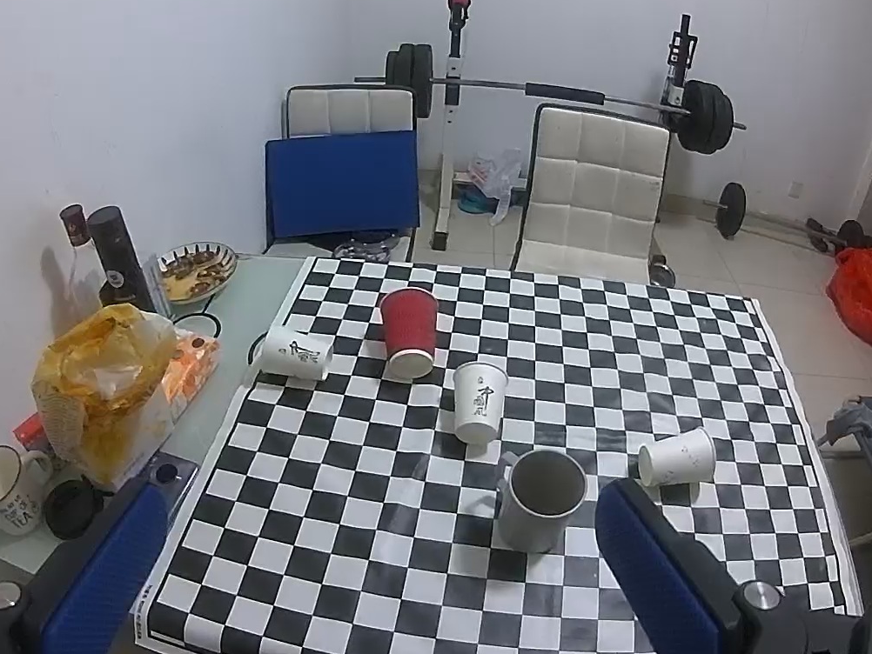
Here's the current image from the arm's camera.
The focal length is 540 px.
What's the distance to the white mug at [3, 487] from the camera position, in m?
0.563 meters
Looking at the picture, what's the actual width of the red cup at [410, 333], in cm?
7.6 centimeters
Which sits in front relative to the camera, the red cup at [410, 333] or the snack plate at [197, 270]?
The red cup
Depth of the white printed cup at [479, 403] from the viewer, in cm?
66.9 centimeters
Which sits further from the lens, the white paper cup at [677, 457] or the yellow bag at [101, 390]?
The white paper cup
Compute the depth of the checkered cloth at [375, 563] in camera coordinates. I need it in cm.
56.9 centimeters
